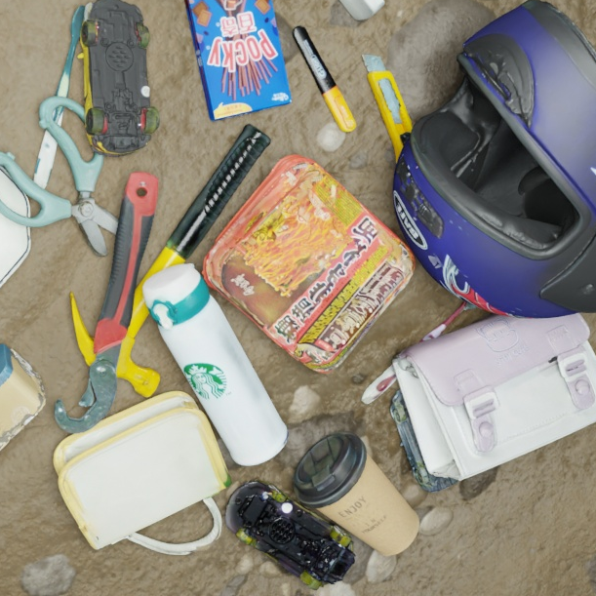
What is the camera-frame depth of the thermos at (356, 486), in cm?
96.4
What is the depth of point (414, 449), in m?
0.977
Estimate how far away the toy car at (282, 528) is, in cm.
97.6
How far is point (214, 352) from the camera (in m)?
0.867
